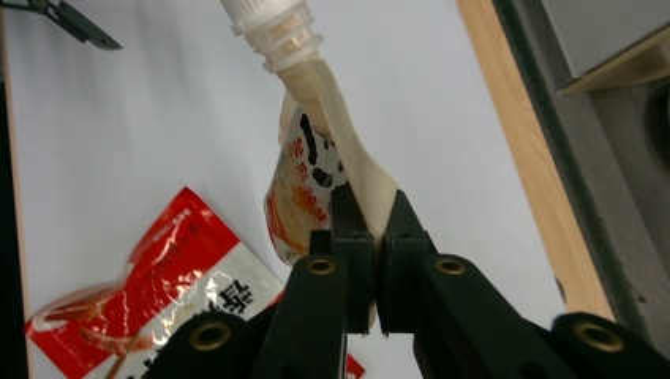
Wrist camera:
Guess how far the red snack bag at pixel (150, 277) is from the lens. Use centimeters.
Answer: around 26.4 centimeters
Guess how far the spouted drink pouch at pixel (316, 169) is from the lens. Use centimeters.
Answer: around 12.3 centimeters
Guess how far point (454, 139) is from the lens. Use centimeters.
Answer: around 40.4 centimeters
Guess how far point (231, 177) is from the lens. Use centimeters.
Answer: around 32.3 centimeters
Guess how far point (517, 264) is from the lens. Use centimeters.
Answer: around 38.4 centimeters
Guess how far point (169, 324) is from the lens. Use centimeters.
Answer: around 26.9 centimeters
